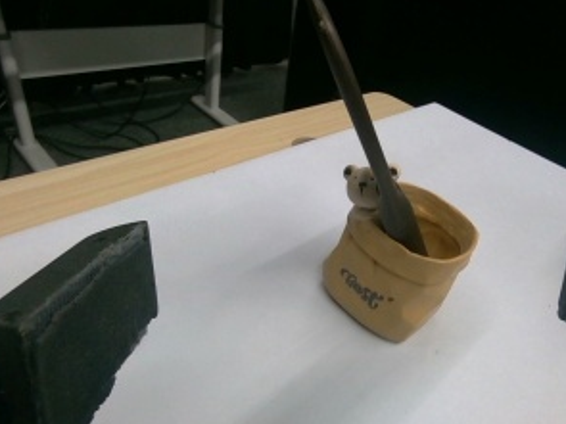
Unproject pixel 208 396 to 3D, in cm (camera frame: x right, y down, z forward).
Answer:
(-4.0, 10.0, 23.1)

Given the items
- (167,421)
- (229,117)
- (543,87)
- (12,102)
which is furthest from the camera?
(229,117)

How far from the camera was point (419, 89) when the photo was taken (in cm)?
150.8

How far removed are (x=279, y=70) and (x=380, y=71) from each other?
1.015m

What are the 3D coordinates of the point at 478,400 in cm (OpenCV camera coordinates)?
(12.0, 11.5, 24.4)

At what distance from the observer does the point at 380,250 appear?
0.776ft

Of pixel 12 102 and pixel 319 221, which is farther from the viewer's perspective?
pixel 12 102

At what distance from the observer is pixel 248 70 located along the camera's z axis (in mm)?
2387

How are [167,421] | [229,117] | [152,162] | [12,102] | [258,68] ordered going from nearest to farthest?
[167,421] → [152,162] → [12,102] → [229,117] → [258,68]

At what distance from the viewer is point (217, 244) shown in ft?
1.056

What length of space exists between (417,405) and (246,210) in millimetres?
200

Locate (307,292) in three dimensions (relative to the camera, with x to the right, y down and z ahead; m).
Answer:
(0.018, 0.057, 0.296)

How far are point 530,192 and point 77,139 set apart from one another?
1584mm

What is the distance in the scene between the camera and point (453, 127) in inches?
21.89

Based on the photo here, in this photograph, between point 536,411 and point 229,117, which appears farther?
point 229,117

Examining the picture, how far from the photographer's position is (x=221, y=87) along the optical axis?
7.077ft

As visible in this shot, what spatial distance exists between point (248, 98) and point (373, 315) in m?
1.958

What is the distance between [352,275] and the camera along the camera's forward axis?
10.23 inches

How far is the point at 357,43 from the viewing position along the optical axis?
4.919 ft

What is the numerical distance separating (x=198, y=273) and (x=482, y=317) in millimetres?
209

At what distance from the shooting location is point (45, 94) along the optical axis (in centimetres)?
178.9

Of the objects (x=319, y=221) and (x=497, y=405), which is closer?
(x=497, y=405)

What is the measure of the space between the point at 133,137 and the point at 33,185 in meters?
1.379
